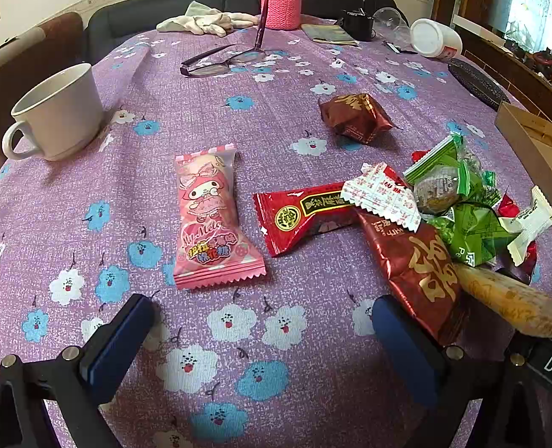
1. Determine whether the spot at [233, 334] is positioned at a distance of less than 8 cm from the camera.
no
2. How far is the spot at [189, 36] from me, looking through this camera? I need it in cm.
roughly 38.2 cm
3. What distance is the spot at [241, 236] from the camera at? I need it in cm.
roughly 11.6 cm
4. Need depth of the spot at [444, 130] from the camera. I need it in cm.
roughly 20.6 cm
